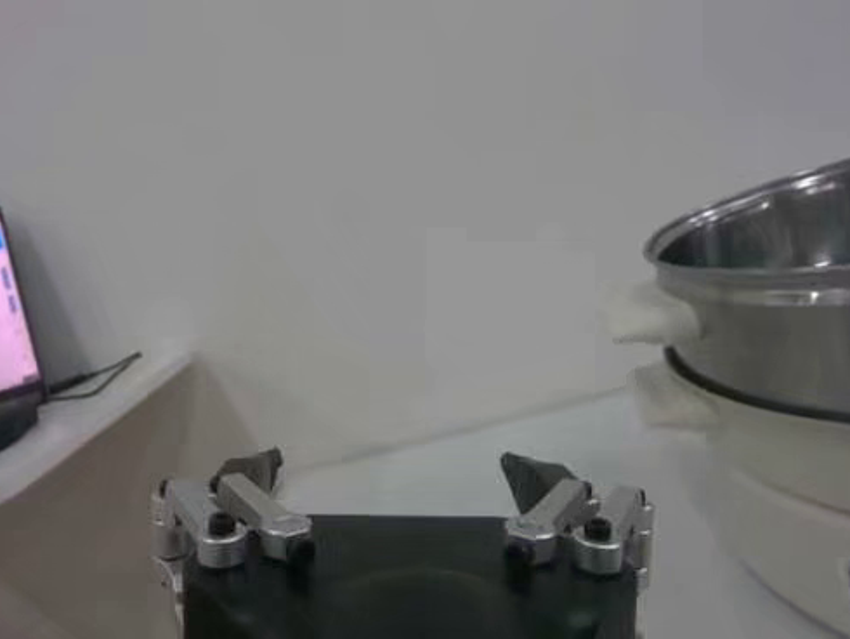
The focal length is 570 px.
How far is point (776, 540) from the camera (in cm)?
32.9
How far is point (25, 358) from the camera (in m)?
0.722
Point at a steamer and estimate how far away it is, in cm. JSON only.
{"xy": [805, 349], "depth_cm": 25.8}
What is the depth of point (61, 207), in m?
0.730
